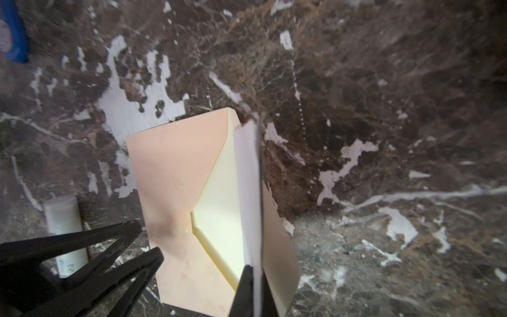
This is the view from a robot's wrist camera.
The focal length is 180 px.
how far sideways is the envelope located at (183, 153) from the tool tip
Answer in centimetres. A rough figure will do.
About 6 cm to the left.
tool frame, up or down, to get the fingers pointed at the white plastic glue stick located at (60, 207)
Move down.
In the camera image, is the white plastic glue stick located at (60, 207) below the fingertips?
No.
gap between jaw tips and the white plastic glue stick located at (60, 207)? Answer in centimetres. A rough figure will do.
Roughly 24 cm.
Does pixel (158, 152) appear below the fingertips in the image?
No.
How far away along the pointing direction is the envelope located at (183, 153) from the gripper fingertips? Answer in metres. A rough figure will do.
Approximately 0.08 m.
